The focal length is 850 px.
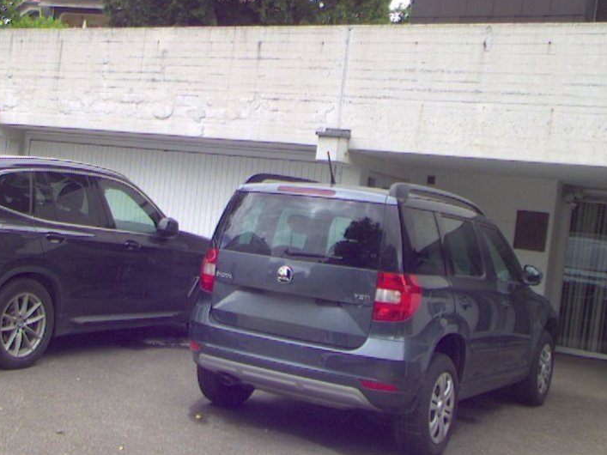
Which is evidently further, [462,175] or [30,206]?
[462,175]

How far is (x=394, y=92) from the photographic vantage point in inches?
363

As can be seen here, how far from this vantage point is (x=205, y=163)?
10919mm

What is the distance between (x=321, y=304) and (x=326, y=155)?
418cm

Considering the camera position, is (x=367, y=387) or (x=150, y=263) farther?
(x=150, y=263)

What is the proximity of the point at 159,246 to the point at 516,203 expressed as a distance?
4.97m

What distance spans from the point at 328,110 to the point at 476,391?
13.7ft

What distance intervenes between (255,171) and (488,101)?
122 inches

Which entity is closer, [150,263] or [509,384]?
[509,384]

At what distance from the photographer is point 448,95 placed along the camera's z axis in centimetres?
896

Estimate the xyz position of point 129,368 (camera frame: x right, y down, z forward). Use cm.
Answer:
(-150, 117, 716)

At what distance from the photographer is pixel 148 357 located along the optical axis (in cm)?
777

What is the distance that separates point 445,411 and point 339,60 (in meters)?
5.00

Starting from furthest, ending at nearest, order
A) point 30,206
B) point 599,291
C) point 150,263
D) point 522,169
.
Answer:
point 599,291, point 522,169, point 150,263, point 30,206

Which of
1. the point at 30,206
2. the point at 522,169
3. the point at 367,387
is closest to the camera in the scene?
the point at 367,387

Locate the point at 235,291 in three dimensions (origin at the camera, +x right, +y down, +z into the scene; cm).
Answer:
(-46, 41, 559)

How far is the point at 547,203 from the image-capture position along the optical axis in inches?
423

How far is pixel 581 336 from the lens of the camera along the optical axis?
1122 centimetres

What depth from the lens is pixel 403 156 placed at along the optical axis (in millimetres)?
9445

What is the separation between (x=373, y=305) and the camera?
5.09 metres

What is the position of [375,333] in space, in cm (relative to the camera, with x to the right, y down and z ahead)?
(41, 61, 509)

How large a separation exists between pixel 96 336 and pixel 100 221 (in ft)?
4.42

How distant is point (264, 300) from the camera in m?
5.47
